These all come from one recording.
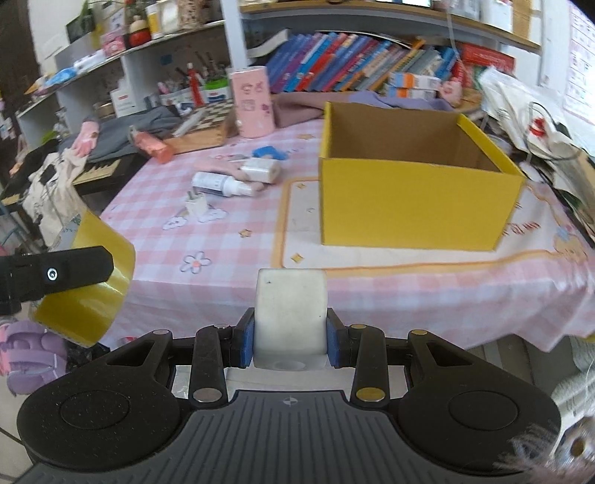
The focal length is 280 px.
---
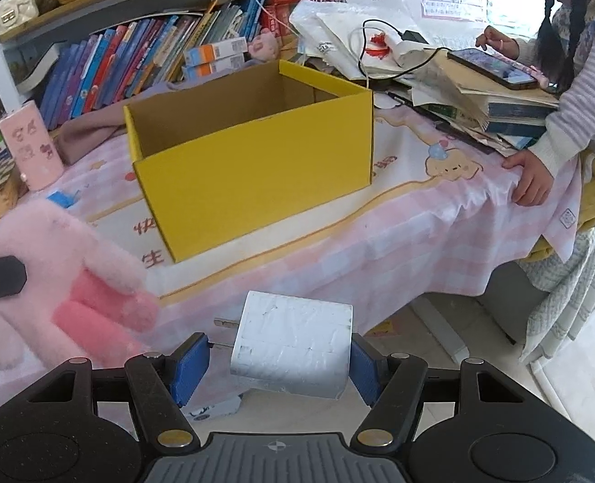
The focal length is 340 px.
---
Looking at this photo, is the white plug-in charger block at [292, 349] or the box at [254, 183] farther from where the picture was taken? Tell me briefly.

I'd go with the box.

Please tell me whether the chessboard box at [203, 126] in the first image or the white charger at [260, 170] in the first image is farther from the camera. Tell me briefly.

Looks like the chessboard box.

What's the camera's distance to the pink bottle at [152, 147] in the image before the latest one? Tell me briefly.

It's about 21.5 inches away.

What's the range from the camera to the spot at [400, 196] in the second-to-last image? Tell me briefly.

Depth: 10.6 inches.

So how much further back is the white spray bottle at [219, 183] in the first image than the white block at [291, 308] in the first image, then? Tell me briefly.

11.4 inches more distance.

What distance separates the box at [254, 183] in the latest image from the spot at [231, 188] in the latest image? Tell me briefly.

approx 0.9 inches

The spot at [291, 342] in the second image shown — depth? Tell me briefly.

4.9 inches, roughly.

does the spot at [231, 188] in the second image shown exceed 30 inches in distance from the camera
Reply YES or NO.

NO.

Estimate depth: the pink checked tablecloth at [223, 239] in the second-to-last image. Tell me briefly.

Approximately 14.4 inches.

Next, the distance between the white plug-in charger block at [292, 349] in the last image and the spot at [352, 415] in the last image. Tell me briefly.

Looks like 34.7 inches.

